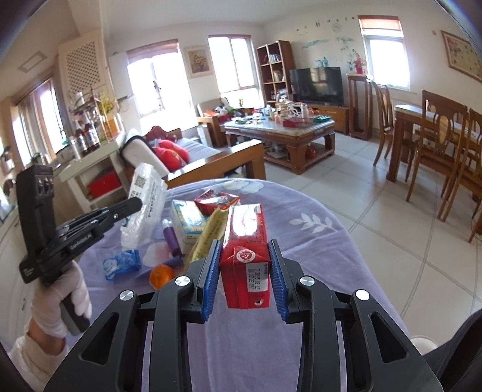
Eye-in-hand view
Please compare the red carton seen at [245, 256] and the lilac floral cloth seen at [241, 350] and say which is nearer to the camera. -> the red carton
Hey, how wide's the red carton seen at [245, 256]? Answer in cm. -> 2.9 centimeters
